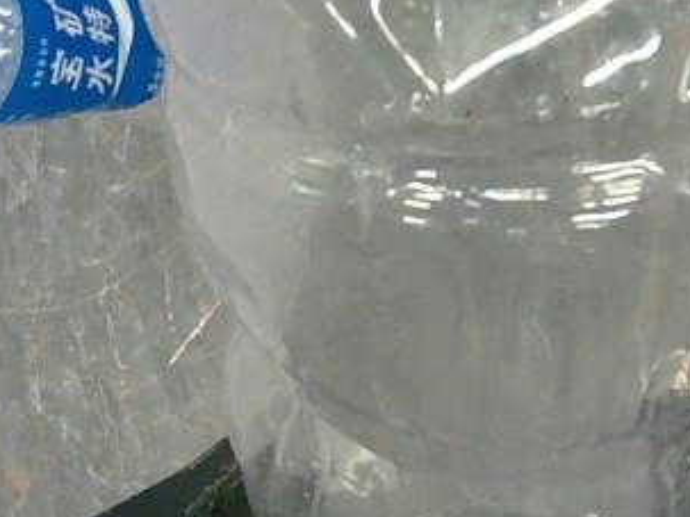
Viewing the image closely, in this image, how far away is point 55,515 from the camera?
1.827 feet

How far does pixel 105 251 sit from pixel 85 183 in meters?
0.040

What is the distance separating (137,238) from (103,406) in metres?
0.101

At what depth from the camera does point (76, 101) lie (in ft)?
1.134

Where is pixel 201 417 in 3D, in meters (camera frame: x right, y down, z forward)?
(-0.077, 0.088, 0.508)

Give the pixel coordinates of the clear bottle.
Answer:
(508, 313)

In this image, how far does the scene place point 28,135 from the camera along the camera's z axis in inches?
21.49

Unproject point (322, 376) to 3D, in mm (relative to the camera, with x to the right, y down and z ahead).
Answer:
(-2, 11, 82)

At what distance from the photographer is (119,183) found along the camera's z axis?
1.710 feet

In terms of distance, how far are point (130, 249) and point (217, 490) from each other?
0.433 metres

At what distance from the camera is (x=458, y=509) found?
8.2 cm

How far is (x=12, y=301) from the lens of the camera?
559mm

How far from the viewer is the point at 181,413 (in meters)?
0.514

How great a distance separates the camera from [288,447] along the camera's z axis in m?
0.092

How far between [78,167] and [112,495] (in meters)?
0.188
